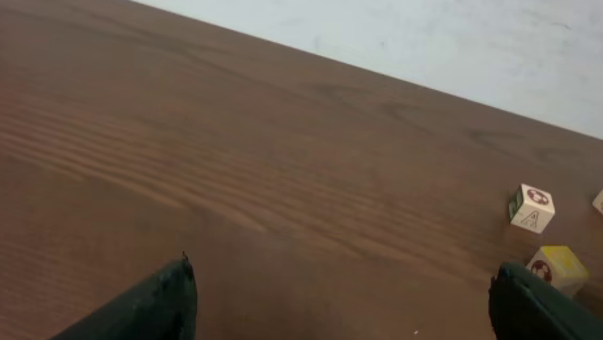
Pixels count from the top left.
Please tell me the depth of the yellow cube located at (x=556, y=270) as seen from the camera. Report lengths in inches. Answer in JSON.
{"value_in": 12.7}

Work out how far left or right the yellow cube located at (x=556, y=270) is from the claw. Report lengths in inches. Answer in JSON. Use signs: + is right.
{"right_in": 6.4}

